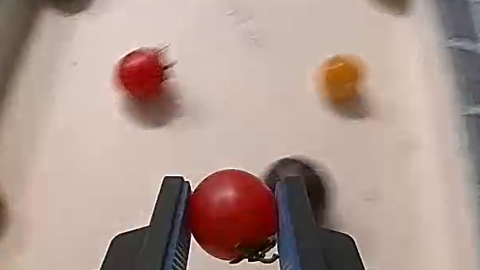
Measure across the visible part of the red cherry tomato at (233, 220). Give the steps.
True size ≈ 2.1 cm
Edges: (221, 171), (243, 257)
Size in the image = √((243 − 221)² + (257 − 171)²) = 89 px
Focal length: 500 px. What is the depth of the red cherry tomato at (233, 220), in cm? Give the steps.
Depth = focal length × true size ÷ size in the image = 500 × 2.1 ÷ 89 = 11.8 cm
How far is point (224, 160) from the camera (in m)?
0.20
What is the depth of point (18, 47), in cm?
22.8
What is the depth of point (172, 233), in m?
0.10
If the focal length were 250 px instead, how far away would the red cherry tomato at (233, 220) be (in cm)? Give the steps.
Depth = focal length × true size ÷ size in the image = 250 × 2.1 ÷ 89 = 5.9 cm
